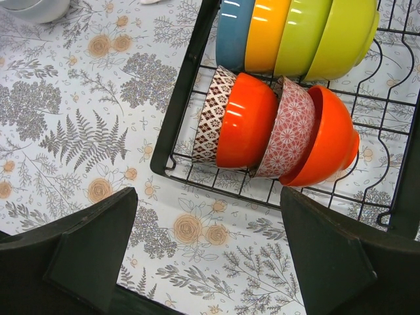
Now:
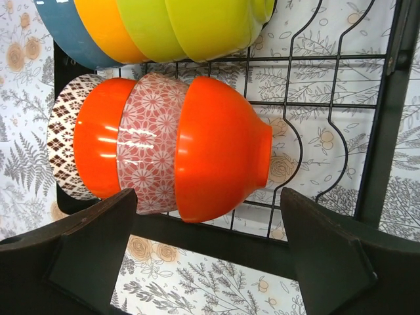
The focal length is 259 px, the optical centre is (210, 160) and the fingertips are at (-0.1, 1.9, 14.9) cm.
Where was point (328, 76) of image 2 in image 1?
[372, 113]
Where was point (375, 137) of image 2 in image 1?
[408, 156]
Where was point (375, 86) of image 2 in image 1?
[401, 125]
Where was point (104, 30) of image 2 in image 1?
[258, 44]
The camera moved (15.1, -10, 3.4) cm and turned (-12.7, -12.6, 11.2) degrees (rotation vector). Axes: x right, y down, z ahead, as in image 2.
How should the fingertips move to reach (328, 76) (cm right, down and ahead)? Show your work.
Match in image 1: (372, 113)
Lens distortion: small
With the camera's turn undone = (372, 113) rotated by (12.7, 12.6, -11.2) degrees = (464, -14)
Disparity in x = 464 - 328 = 136 px
Pixels from centre = 464 - 210 = 254 px
Depth = (focal length * move right - pixels from centre * move ahead) / disparity = (259 * 15.1 - 254 * 3.4) / 136 = (3910.9 - 863.6) / 136 = 3047.3 / 136 = 22.4 cm
Right of the camera: about 10.3 cm
Down from the camera: about -7.4 cm
Offset = (right, down, depth) - fingertips = (10.3, -7.4, 22.4) - (-0.1, 1.9, 14.9) = (10.4, -9.3, 7.5) cm
Would the fingertips close on that exact spot? no
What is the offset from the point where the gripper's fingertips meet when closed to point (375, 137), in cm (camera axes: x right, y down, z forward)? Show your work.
Match in image 1: (408, 156)
Lens distortion: small
With the camera's turn undone = (408, 156) rotated by (12.7, 12.6, -11.2) degrees = (521, 32)
Disparity in x = 521 - 375 = 146 px
Pixels from centre = 521 - 210 = 311 px
Depth = (focal length * move right - pixels from centre * move ahead) / disparity = (259 * 15.1 - 311 * 3.4) / 146 = (3910.9 - 1057.4) / 146 = 2853.5 / 146 = 19.5 cm
Right of the camera: about 12.6 cm
Down from the camera: about -1.8 cm
Offset = (right, down, depth) - fingertips = (12.6, -1.8, 19.5) - (-0.1, 1.9, 14.9) = (12.7, -3.7, 4.6) cm
Would the fingertips close on that exact spot? no
